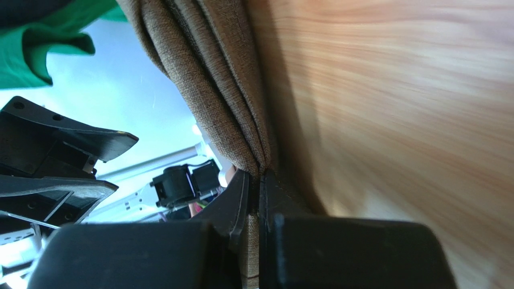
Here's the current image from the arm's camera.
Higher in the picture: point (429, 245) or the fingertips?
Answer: In the picture, the fingertips appear higher than point (429, 245).
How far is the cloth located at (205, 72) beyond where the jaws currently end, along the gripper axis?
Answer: It's 27 millimetres.
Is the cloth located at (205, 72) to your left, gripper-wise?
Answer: yes
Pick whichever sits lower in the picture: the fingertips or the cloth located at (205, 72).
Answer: In the picture, the fingertips appear lower than the cloth located at (205, 72).
